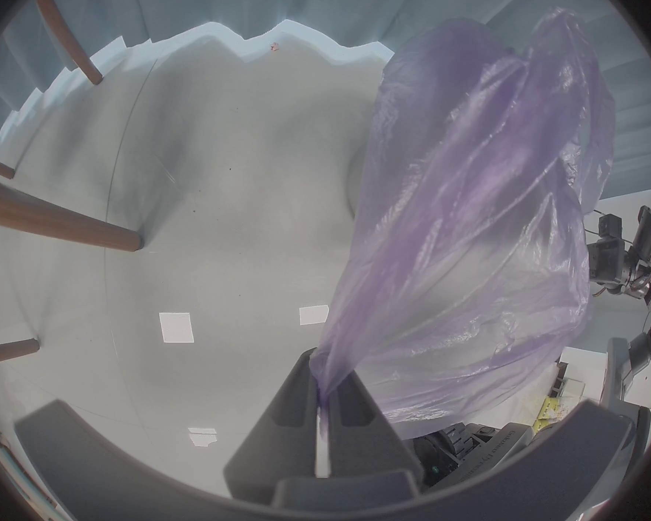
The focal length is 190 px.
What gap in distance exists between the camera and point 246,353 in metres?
0.236

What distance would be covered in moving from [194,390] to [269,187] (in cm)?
31.2

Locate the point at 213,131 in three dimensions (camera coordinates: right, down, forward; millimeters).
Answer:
(-166, -191, 223)

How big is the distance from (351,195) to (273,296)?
189 millimetres

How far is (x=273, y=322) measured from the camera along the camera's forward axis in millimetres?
249

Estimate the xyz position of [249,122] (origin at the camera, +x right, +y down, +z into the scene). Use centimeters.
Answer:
(-11.5, -21.1, 23.9)

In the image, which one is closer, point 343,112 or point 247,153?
point 247,153

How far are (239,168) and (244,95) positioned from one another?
141 mm

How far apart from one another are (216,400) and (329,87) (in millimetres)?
553

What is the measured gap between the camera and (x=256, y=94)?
239 millimetres

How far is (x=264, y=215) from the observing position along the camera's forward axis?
0.250 m

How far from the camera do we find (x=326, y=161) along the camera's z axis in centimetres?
27.6

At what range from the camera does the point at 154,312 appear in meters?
0.199

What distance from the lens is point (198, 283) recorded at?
0.221 metres

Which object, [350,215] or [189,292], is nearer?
[189,292]

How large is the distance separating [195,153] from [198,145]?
13 millimetres

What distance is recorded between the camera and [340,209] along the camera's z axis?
0.283 meters

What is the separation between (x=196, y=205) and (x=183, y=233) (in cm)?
4.2

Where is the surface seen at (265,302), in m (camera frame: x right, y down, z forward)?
(-0.080, 0.057, 0.247)

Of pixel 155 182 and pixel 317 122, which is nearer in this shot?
pixel 155 182

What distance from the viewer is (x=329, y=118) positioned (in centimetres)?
27.8
